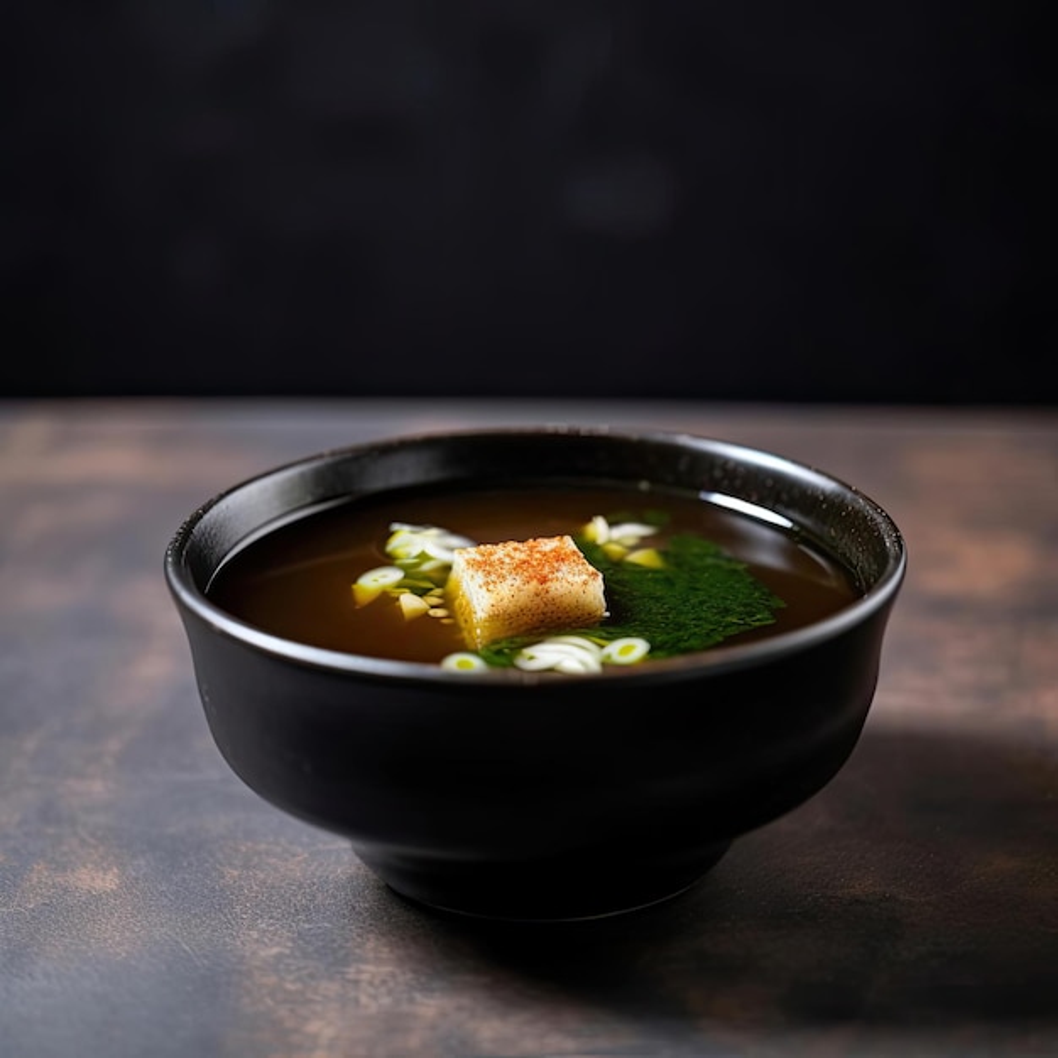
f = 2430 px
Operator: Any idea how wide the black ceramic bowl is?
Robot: approx. 112 mm
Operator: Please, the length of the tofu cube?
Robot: approx. 28 mm
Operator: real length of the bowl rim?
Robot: approx. 122 mm
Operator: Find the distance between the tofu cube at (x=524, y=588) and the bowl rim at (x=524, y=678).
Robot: approx. 54 mm
